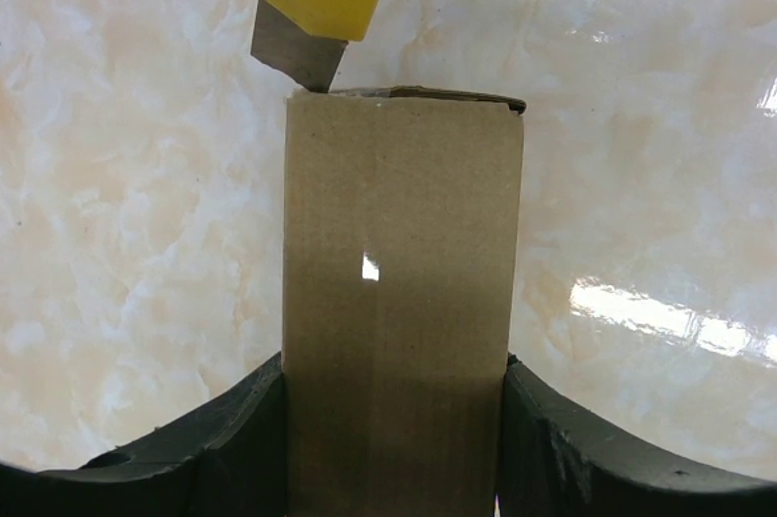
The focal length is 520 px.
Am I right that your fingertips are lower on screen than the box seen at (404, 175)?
Yes.
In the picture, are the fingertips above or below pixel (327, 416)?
The fingertips appear above pixel (327, 416) in the picture.
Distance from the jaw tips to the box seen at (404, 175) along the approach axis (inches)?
0.4 in in the pointing direction.
